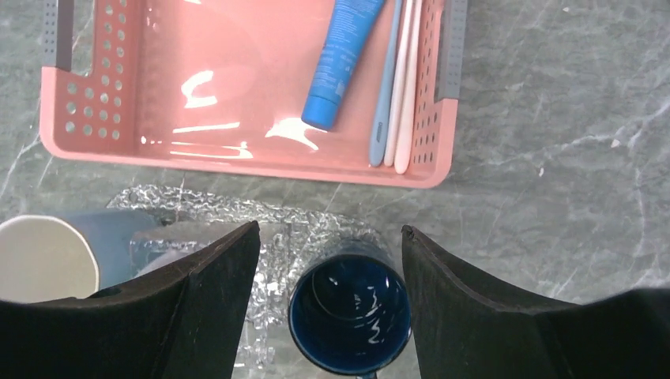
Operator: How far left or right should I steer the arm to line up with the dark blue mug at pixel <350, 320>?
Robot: Just about 14 millimeters to the right.
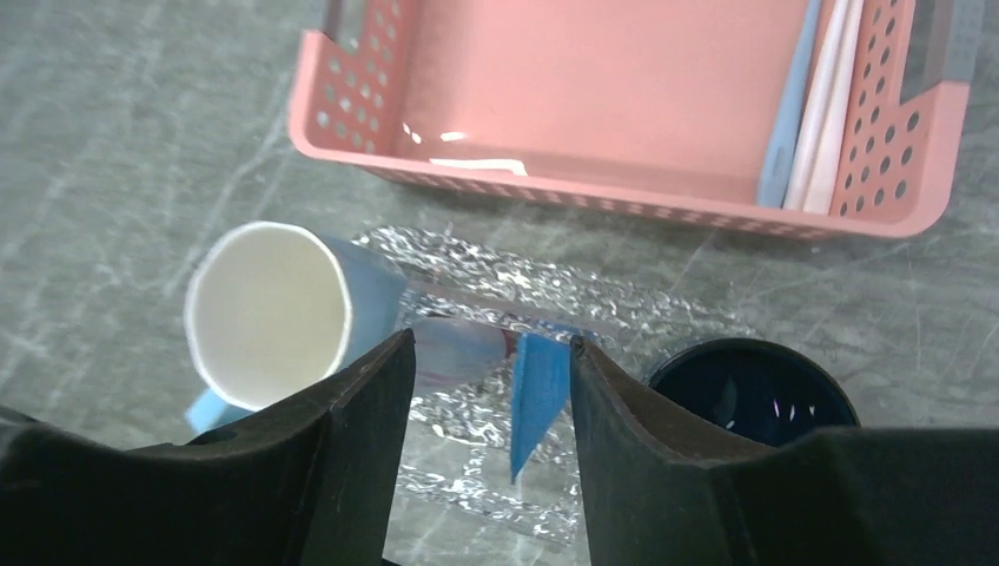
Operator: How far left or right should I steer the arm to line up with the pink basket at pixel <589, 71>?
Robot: Just about 54 millimeters to the right.
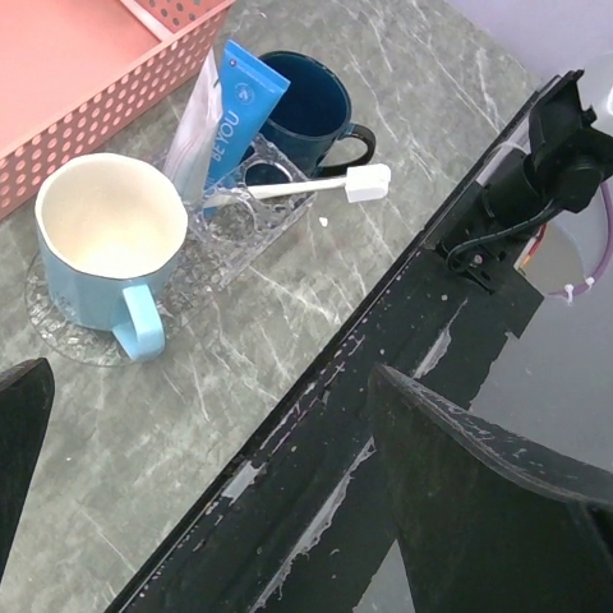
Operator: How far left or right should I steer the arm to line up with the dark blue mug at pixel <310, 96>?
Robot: Just about 71 millimeters to the right.
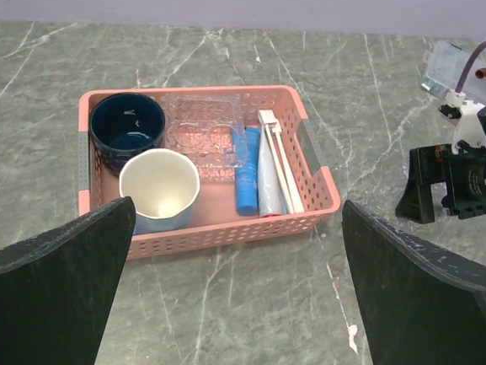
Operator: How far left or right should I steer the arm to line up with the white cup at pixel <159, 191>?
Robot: Just about 96 millimeters to the left.
